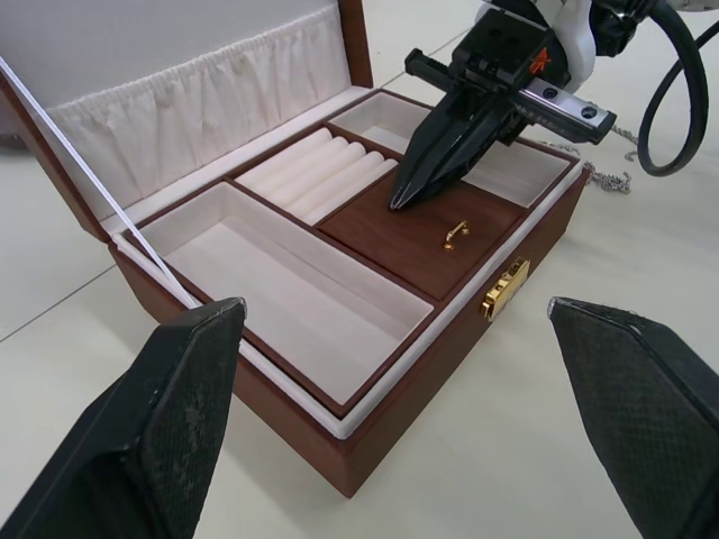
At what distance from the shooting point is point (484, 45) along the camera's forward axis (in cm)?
20.6

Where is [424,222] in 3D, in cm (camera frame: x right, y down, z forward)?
(3.2, -2.1, 22.3)

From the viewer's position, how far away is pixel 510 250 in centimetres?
21.2

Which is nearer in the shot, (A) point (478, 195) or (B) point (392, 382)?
(B) point (392, 382)

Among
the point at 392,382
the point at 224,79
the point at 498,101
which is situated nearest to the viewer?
the point at 392,382

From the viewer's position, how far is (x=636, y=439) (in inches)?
2.80

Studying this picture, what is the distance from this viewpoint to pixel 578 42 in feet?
0.660

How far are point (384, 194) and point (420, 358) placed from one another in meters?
0.098

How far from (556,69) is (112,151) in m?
0.228

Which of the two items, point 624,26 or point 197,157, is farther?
point 197,157

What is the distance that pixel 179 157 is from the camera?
0.265 metres

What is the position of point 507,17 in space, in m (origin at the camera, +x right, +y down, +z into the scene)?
(0.068, -0.115, 0.207)

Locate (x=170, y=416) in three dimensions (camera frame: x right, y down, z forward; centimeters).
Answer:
(-2.6, 2.1, 6.0)

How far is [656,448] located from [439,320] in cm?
11.8

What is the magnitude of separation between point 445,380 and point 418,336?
0.178ft

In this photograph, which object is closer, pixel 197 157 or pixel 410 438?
pixel 410 438

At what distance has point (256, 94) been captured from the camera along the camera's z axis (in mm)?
294

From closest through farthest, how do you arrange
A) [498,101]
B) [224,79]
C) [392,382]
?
[392,382] → [498,101] → [224,79]

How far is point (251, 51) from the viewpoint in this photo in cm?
28.1

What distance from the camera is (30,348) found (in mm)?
257

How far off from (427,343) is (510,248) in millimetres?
67

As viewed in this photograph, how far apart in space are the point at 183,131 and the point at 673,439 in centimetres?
27.0

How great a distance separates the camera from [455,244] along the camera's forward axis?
212 mm
